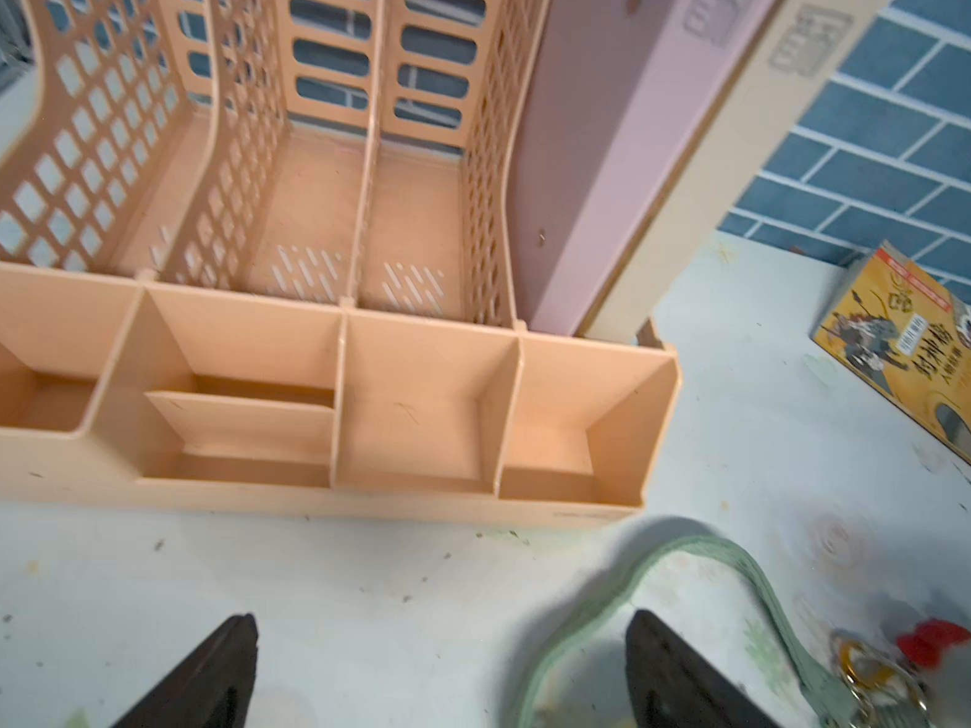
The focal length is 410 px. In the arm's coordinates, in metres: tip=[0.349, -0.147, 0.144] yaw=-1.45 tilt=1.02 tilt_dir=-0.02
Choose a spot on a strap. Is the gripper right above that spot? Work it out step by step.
Strap: at (829, 695)
Where the gripper would land: (378, 636)
Gap right in the image ≈ 0.264 m
Gap up in the image ≈ -0.027 m
Image right, in the arm's axes = (cos(yaw), sin(yaw)) = (cos(-1.45), sin(-1.45)) = (0.121, -0.993)
Image up, in the arm's axes = (-sin(yaw), cos(yaw)) = (0.993, 0.121)
Move = gap right * image right + gap up * image up = 0.264 * (0.121, -0.993) + (-0.027) * (0.993, 0.121) = (0.005, -0.265) m
Goal = tip + move = (0.349, -0.147) + (0.005, -0.265) = (0.354, -0.412) m
Length of the move = sqrt(0.005^2 + (-0.265)^2) = 0.265 m
Lined up (within 0.02 m)? 0.265 >= 0.02, so no
